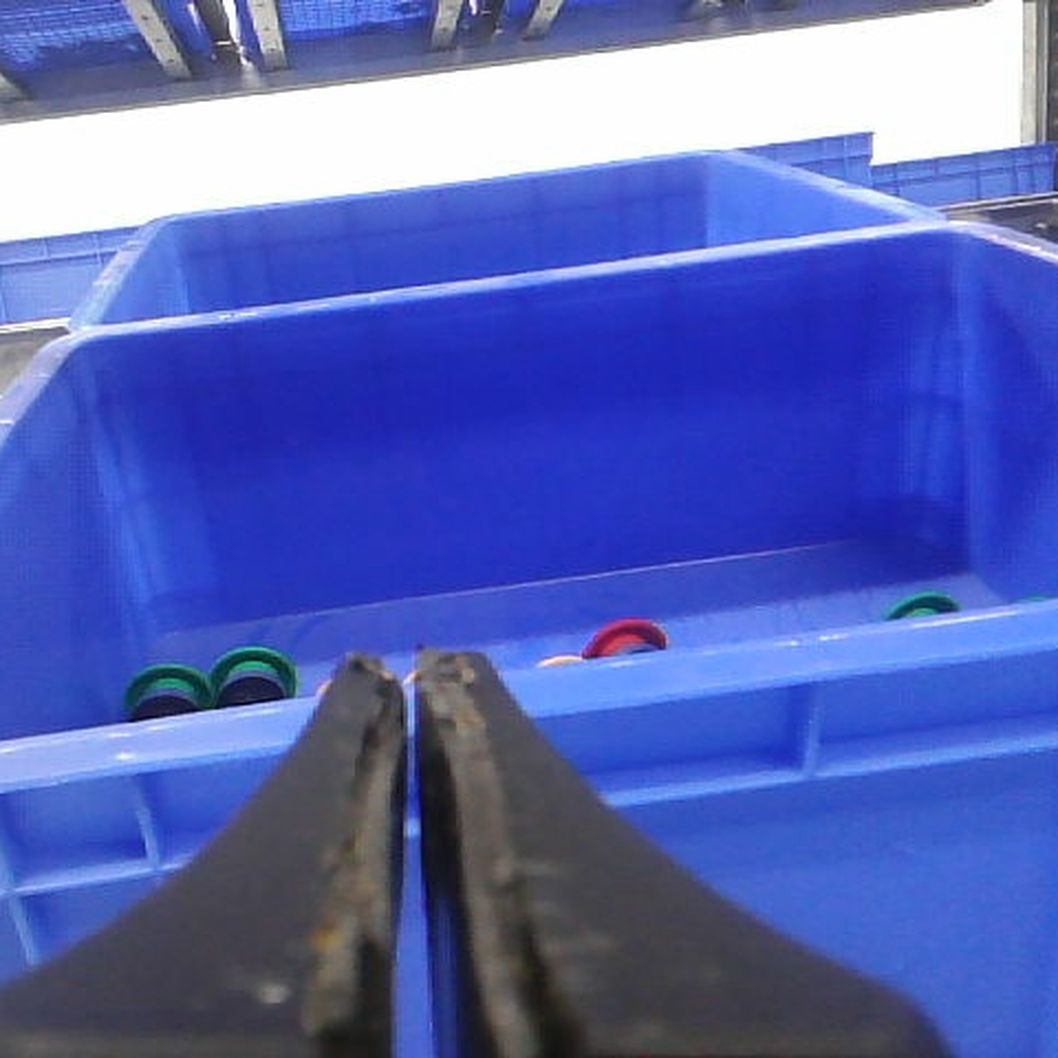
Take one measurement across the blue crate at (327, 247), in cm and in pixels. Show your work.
Actual size ≈ 42.4 cm
Opposite edges: (103, 274), (842, 185)
Apparent size = sqrt((842 - 103)^2 + (274 - 185)^2) = 744 px
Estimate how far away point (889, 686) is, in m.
0.217
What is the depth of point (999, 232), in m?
0.481
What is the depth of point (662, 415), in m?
0.523
